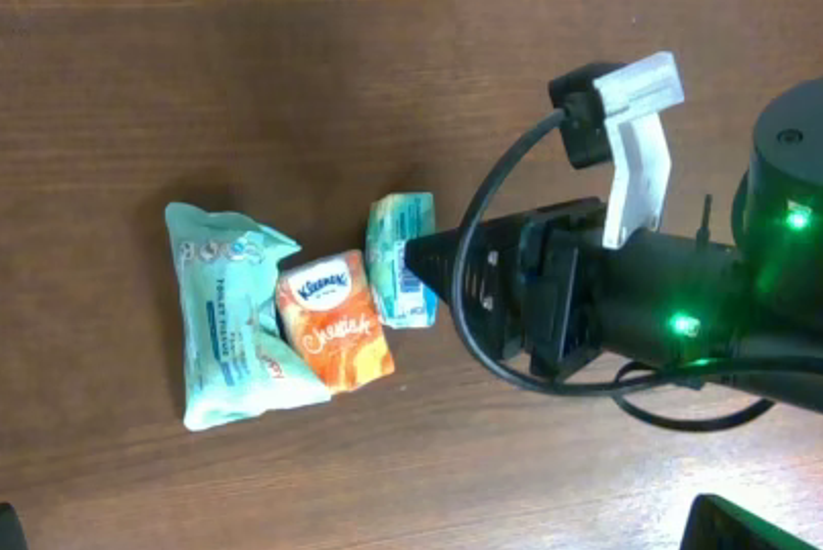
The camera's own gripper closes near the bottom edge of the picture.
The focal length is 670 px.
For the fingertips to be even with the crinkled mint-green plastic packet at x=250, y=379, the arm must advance 9.1 in.
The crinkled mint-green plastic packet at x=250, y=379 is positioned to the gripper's left.
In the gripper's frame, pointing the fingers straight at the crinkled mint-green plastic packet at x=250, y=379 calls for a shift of 2.3 in to the left and 4.8 in down.
